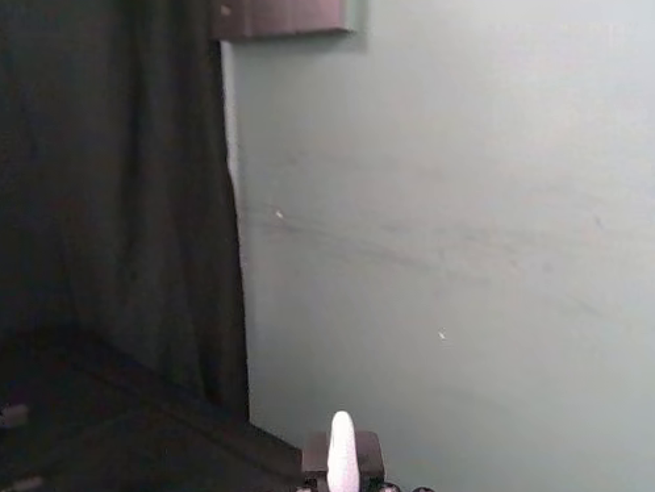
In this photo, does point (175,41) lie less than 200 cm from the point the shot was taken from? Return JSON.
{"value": true}

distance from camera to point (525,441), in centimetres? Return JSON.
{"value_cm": 75.9}

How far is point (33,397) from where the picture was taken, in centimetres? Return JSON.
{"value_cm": 68.4}

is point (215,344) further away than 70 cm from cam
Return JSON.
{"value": true}

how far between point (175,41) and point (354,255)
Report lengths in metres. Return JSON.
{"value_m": 0.468}

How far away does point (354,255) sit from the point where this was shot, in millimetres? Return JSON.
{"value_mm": 859}

